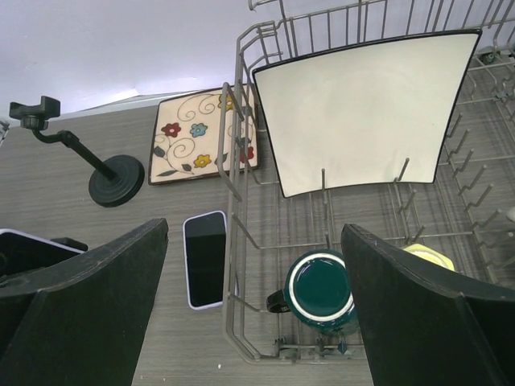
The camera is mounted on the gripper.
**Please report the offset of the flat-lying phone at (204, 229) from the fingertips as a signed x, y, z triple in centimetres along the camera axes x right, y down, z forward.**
(-8.6, 4.3, 36.8)

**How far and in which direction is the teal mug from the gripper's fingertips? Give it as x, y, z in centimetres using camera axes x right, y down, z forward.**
(6.2, 8.6, 17.6)

